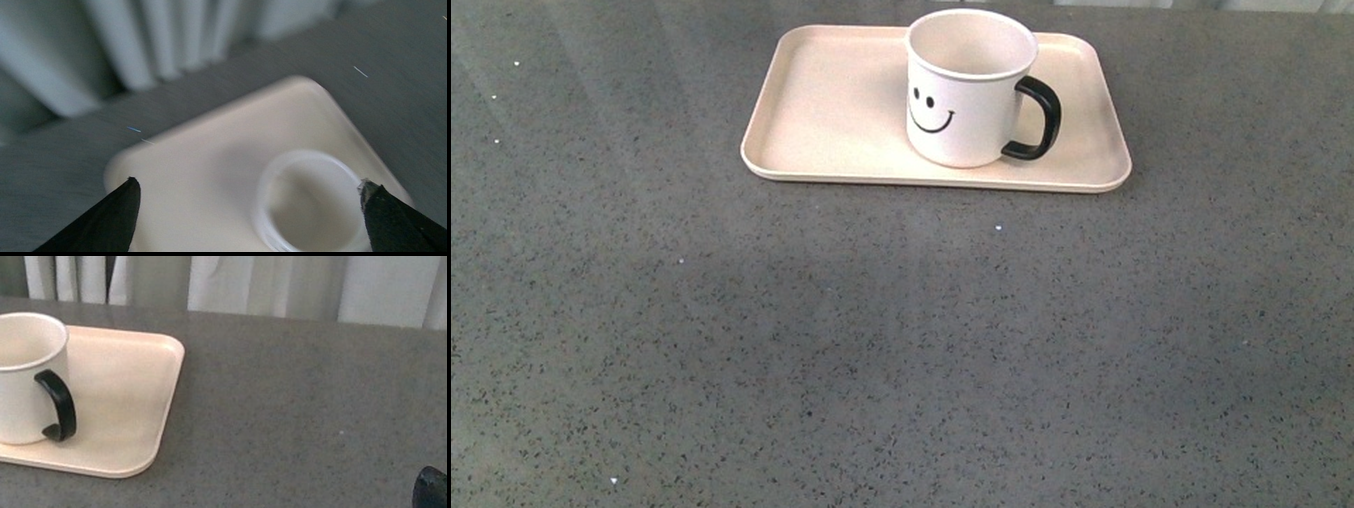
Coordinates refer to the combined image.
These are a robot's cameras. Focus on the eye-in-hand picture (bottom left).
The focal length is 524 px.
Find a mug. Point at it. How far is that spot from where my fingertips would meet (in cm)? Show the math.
Where the fingertips would meet: pixel (196, 480), depth ≈ 10.0 cm
Mug: pixel (12, 377), depth ≈ 42.1 cm
Ahead = object depth - fingertip depth = 42.1 - 10.0 = 32.1 cm
Right of the fingertips ≈ -12.3 cm
Down from the fingertips ≈ -1.1 cm
Straight-line distance = sqrt(ahead^2 + right^2 + down^2) = sqrt(32.1^2 + (-12.3)^2 + (-1.1)^2) = 34.4 cm
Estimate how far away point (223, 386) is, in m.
0.551
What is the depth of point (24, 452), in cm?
46.2
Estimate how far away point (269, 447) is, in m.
0.468
